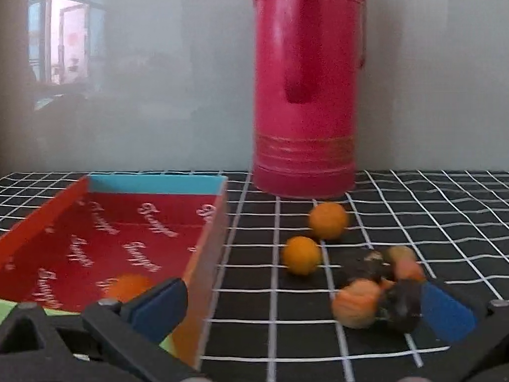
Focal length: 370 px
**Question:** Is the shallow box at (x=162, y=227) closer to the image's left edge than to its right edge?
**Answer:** Yes

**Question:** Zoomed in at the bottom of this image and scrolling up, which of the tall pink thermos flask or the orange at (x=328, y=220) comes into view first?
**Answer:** The orange

